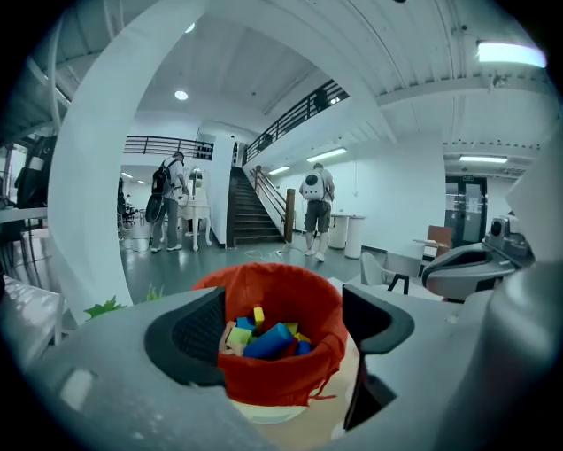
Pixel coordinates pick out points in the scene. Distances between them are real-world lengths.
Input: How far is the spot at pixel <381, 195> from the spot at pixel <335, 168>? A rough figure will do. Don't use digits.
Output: One hundred fifty centimetres
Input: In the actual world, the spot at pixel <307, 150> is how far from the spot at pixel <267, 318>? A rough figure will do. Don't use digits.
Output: Four hundred nine centimetres
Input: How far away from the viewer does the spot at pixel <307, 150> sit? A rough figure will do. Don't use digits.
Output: Three hundred forty-eight centimetres
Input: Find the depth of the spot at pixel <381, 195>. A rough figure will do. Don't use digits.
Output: Two hundred forty-nine centimetres
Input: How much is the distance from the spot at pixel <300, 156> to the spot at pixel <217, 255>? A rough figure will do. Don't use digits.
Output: Three hundred seventy-seven centimetres
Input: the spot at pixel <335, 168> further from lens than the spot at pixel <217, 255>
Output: Yes
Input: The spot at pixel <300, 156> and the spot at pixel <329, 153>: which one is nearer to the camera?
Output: The spot at pixel <329, 153>
